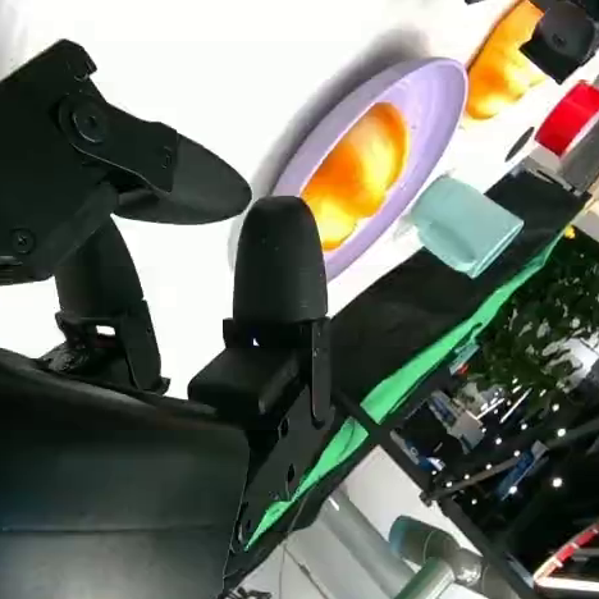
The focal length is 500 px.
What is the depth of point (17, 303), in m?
0.218
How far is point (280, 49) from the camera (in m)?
0.218
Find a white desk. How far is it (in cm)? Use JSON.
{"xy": [195, 77], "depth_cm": 19.6}
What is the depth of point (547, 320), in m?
3.689
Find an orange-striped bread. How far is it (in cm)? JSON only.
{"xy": [355, 173], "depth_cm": 27.3}
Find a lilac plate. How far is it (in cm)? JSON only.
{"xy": [431, 96], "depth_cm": 34.7}
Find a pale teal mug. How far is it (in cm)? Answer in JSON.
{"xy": [466, 224], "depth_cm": 51.3}
